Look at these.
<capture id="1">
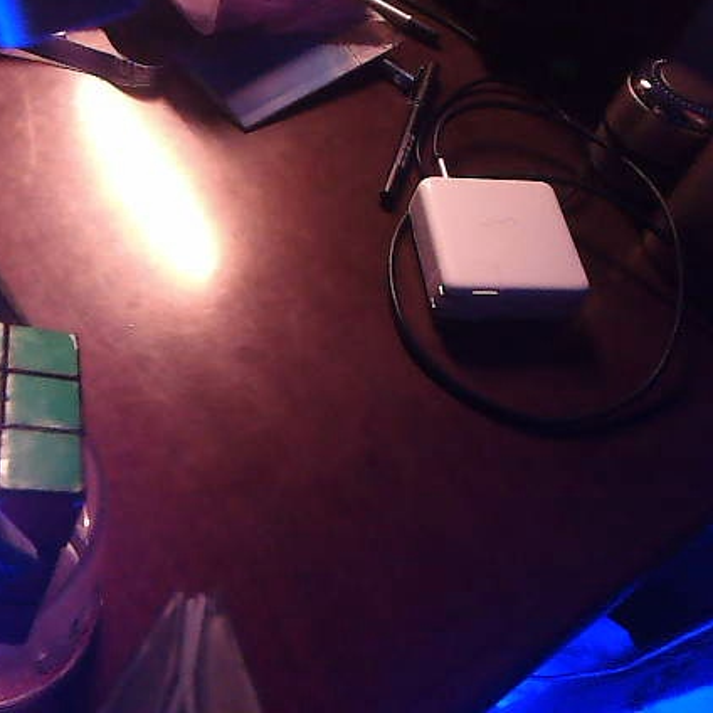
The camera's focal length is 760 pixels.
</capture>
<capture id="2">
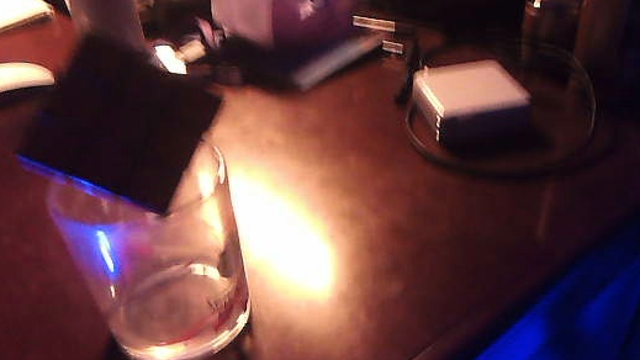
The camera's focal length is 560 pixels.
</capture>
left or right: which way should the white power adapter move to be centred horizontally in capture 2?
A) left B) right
A
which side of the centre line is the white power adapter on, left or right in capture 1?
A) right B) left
A
